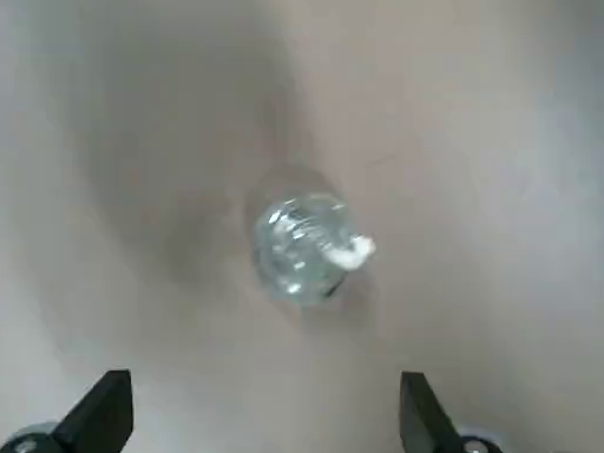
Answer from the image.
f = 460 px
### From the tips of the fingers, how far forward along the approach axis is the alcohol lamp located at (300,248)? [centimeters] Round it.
21

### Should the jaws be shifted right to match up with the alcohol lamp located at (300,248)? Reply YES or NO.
YES

